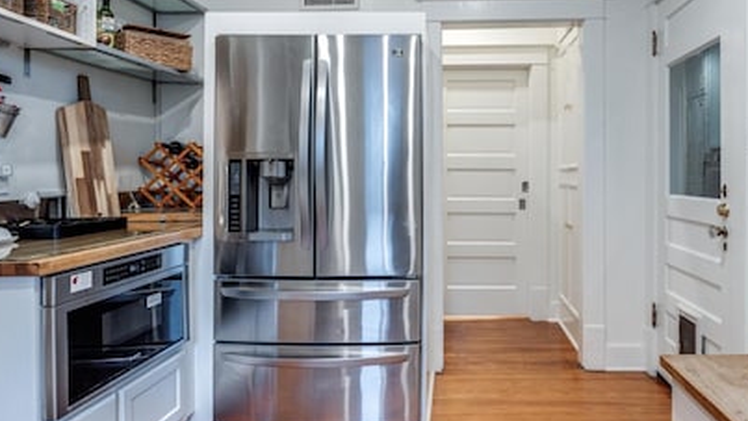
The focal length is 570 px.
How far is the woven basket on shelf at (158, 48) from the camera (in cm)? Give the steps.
Edge pixels: (115, 38), (193, 54)
True size ≈ 39.1 cm
Size in the image = √((193 - 115)² + (54 - 38)²) = 80 px
Distance = focal length · true size / size in the image = 570 · 39.1 / 80 = 278.6 cm
